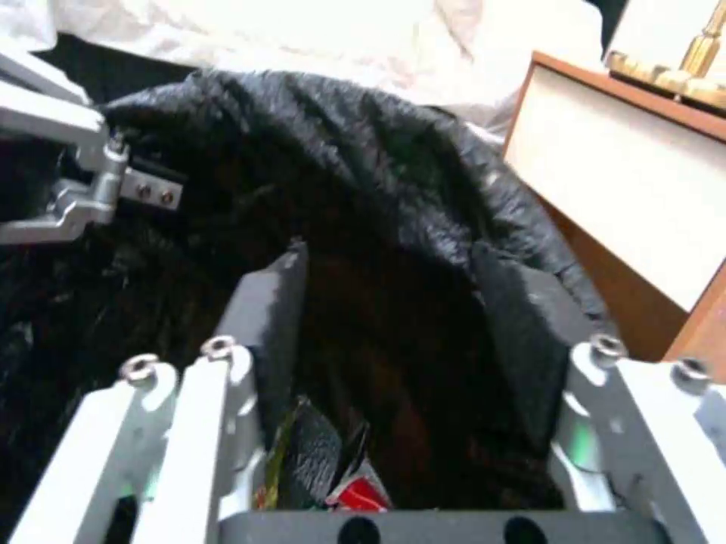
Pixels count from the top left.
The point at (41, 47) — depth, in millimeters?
433 millimeters.

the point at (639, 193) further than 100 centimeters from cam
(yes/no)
No.

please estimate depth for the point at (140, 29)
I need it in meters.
0.477 meters.

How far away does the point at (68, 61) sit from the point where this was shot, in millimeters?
495 millimeters.

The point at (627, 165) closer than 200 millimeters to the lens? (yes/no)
No.

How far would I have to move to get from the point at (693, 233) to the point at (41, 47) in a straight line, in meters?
0.807 meters.

